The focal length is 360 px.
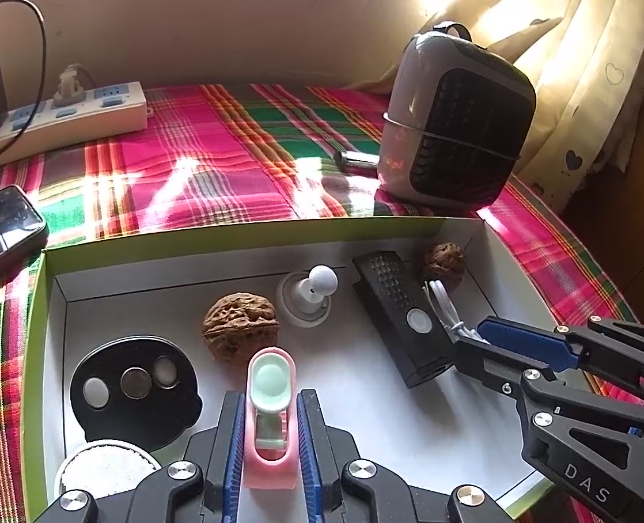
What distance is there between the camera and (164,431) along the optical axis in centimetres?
10.3

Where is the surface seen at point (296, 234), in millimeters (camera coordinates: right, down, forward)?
(-11, -12, 162)

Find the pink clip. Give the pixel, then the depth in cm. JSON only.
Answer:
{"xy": [271, 427], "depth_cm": 10.3}

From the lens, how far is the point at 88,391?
0.092 metres

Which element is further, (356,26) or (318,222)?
(356,26)

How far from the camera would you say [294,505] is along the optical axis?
0.105 meters

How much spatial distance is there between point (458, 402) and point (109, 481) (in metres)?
0.152

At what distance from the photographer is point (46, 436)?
7.9 centimetres

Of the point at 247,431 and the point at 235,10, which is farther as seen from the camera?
the point at 235,10

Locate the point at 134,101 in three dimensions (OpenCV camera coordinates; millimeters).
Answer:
(-150, -142, 249)

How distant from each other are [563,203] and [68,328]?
1024 mm

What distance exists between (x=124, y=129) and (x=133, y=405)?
24.5cm

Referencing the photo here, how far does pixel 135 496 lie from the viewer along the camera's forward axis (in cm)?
5.6

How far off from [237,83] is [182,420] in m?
0.402

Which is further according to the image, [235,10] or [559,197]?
[559,197]

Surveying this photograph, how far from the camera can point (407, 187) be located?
0.248m

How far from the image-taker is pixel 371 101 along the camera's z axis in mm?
457

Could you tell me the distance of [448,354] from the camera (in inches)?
5.77
